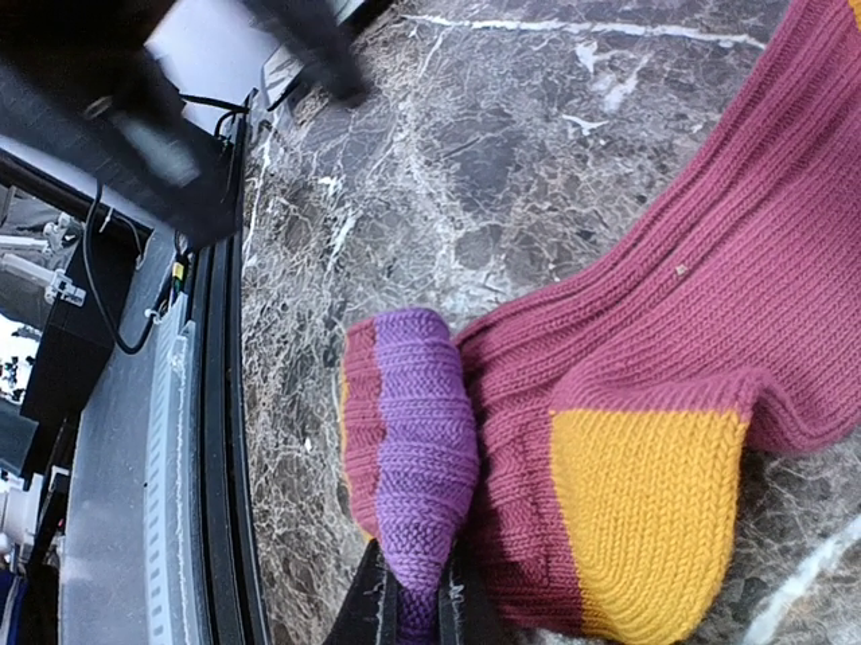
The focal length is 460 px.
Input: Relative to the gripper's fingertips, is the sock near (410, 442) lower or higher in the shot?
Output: Higher
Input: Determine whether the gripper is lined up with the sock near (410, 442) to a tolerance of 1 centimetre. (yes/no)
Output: No
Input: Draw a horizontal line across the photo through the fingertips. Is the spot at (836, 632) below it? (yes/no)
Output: Yes
